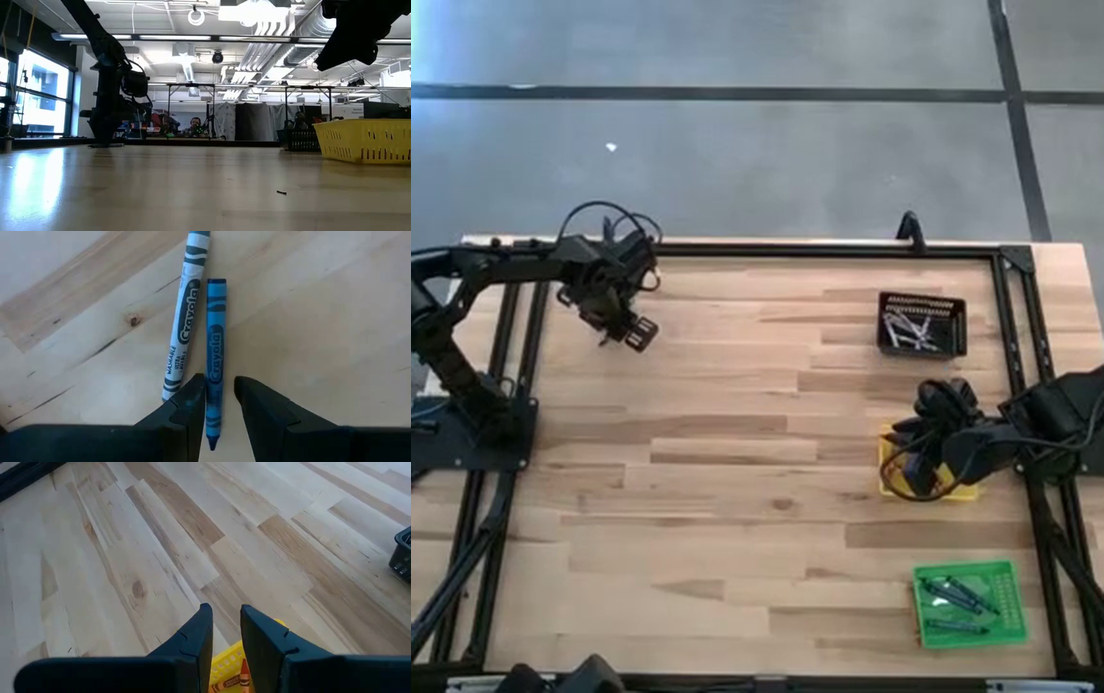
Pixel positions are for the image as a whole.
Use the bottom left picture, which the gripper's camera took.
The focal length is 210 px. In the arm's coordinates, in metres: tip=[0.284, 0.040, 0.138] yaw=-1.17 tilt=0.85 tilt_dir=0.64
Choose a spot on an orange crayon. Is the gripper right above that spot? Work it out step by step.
Orange crayon: at (243, 673)
Where the gripper would land: (252, 650)
Offset right in the picture ~ -0.009 m
Offset up in the picture ~ -0.026 m
Picture right, in the arm's axes = (cos(yaw), sin(yaw)) = (cos(-1.17), sin(-1.17)) = (0.390, -0.921)
Picture up, in the arm's axes = (-sin(yaw), cos(yaw)) = (0.921, 0.390)
Move = offset right * picture right + offset up * picture up = -0.009 * (0.390, -0.921) + (-0.026) * (0.921, 0.390) = (-0.027, -0.002) m
New position = tip + move = (0.284, 0.040) + (-0.027, -0.002) = (0.257, 0.038) m
Distance to move = sqrt((-0.027)**2 + (-0.002)**2) = 0.027 m
Lined up (within 0.02 m)? 0.027 >= 0.02, so no
